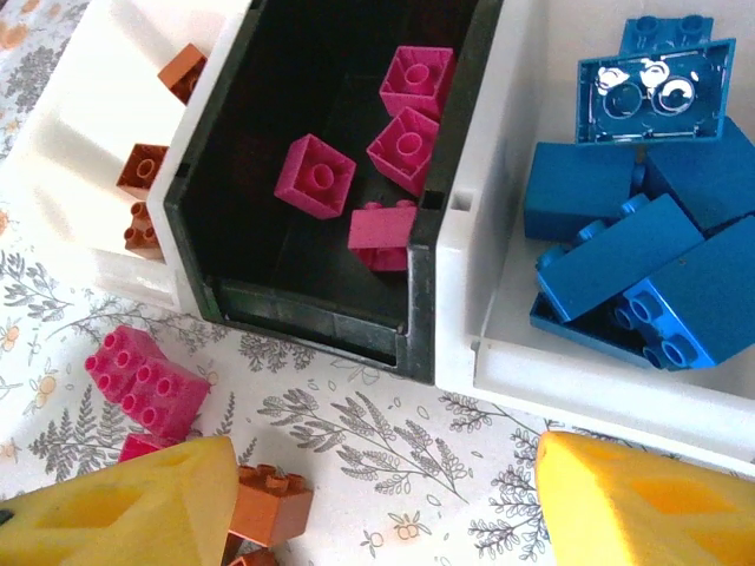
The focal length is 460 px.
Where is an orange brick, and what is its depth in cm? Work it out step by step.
Pixel: (179, 76)
Endpoints: (170, 90), (204, 57)
Size in the image = √((204 − 170)² + (90 − 57)²) = 47 px
Physical size ≈ 3.0 cm
Depth = focal length × physical size / size in the image = 460 × 3.0 / 47 = 29.4 cm
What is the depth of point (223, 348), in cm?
25.6
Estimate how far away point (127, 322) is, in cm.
28.5
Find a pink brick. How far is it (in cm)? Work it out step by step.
Pixel: (315, 177)
Endpoints: (284, 161), (347, 193)
Size in the image = √((347 − 284)² + (193 − 161)²) = 71 px
Physical size ≈ 3.6 cm
Depth = focal length × physical size / size in the image = 460 × 3.6 / 71 = 23.3 cm
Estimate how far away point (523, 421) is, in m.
0.195
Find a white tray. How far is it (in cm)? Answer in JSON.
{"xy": [491, 356], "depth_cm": 16.4}
